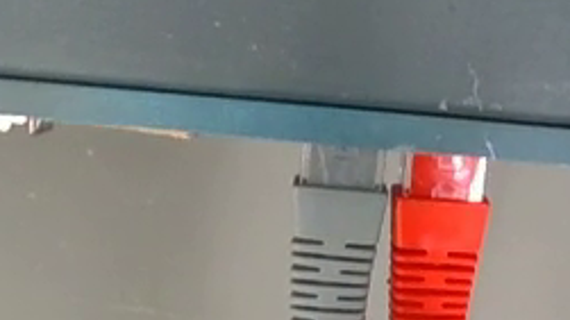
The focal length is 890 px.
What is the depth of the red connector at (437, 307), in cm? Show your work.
Actual span ≈ 1.2 cm
Edge pixels: (392, 305), (469, 309)
Span in pixels = √((469 - 392)² + (309 - 305)²) = 77 px
Distance from the camera = focal length · actual span / span in pixels = 890 · 1.2 / 77 = 13.9 cm
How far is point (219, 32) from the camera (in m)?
0.110
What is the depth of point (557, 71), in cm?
11.3
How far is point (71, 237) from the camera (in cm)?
41.5
